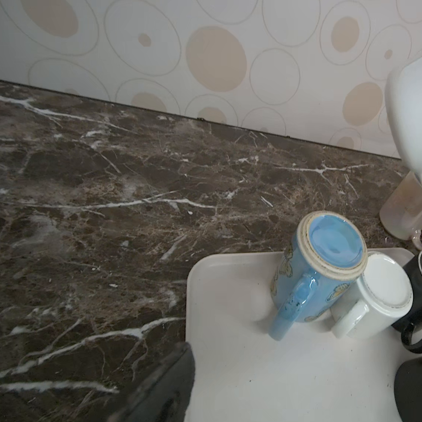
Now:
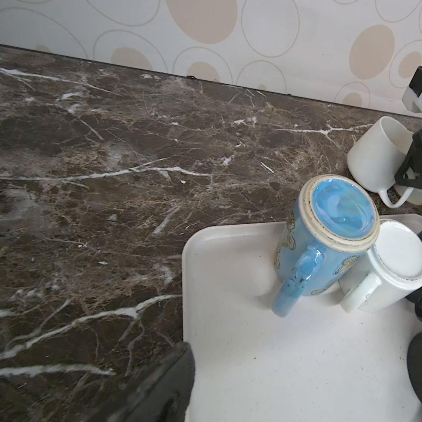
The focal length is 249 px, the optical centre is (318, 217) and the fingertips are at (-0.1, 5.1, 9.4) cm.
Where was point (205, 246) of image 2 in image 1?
[208, 272]
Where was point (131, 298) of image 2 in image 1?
[138, 319]
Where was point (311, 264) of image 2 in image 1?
[306, 290]
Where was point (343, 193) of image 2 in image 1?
[335, 227]
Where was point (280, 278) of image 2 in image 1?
[276, 304]
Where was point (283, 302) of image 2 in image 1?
[280, 326]
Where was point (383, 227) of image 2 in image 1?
[371, 258]
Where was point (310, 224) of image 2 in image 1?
[306, 254]
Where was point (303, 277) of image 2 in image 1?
[299, 301]
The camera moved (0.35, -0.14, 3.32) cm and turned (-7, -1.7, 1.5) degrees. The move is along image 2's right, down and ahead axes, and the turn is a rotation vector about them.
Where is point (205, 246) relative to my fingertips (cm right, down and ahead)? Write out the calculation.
In image 1: (208, 272)
Lens distortion: small
Without the rotation = (208, 272) rotated by (7, 1.7, -1.5) degrees = (220, 243)
Parallax in x = 220 − 205 = 15 px
Pixels from centre = 220 − 318 = -98 px
Depth = (focal length × move right − pixels from centre × move ahead) ÷ parallax = (249 × 0.35 − (-98) × 3.32) ÷ 15 = (87.15 − (-325.36)) ÷ 15 = 412.51 ÷ 15 = 27.5 cm
Right of the camera ≈ -12.5 cm
Down from the camera ≈ 3.0 cm
From the fingertips = (right, down, depth) − fingertips = (-12.5, 3.0, 27.5) − (-0.1, 5.1, 9.4) = (-12.4, -2.1, 18.1) cm
Between the fingers? no
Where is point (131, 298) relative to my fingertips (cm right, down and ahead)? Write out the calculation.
In image 1: (138, 319)
Lens distortion: small
Without the rotation = (138, 319) rotated by (7, 1.7, -1.5) degrees = (158, 288)
Parallax in x = 158 − 131 = 27 px
Pixels from centre = 158 − 318 = -160 px
Depth = (focal length × move right − pixels from centre × move ahead) ÷ parallax = (249 × 0.35 − (-160) × 3.32) ÷ 27 = (87.15 − (-531.2)) ÷ 27 = 618.35 ÷ 27 = 22.9 cm
Right of the camera ≈ -17.2 cm
Down from the camera ≈ 7.0 cm
From the fingertips = (right, down, depth) − fingertips = (-17.2, 7.0, 22.9) − (-0.1, 5.1, 9.4) = (-17.1, 1.9, 13.5) cm
Between the fingers? no
